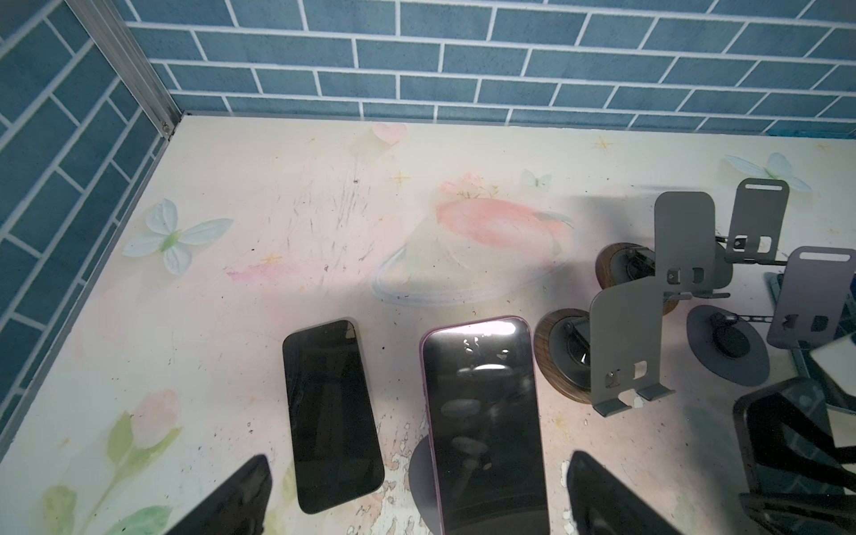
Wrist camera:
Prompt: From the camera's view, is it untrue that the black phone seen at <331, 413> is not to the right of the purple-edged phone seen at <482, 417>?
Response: no

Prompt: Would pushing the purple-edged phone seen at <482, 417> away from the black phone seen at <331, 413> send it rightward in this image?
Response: yes

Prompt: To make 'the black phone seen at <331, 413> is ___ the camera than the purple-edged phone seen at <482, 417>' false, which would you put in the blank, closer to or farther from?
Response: closer to

